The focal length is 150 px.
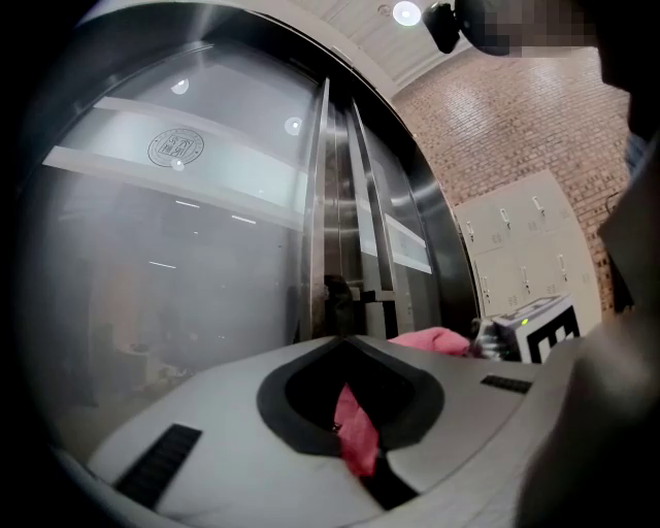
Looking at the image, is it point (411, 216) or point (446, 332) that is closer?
point (446, 332)

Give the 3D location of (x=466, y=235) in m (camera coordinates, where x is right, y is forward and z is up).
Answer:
(0.964, 0.933, 0.193)

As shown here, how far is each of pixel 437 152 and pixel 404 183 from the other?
110.0 centimetres

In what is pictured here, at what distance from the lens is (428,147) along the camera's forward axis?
5.112ft

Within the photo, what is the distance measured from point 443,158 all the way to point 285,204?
2.06 metres

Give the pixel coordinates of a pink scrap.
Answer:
(356, 433)

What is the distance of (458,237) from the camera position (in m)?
0.88

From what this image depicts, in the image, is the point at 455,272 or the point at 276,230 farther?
the point at 455,272

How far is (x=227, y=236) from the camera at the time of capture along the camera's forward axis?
9.73 inches

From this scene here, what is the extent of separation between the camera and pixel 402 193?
94.8cm

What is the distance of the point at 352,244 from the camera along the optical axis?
0.45 m

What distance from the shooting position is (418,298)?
710 millimetres

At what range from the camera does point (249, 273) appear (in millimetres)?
259

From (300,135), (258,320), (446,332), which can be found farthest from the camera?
(300,135)

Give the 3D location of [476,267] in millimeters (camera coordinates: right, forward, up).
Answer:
(968, 844, -39)

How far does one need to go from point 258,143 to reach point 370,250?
455 millimetres

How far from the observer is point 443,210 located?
0.96 meters

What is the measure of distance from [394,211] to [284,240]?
0.65 m
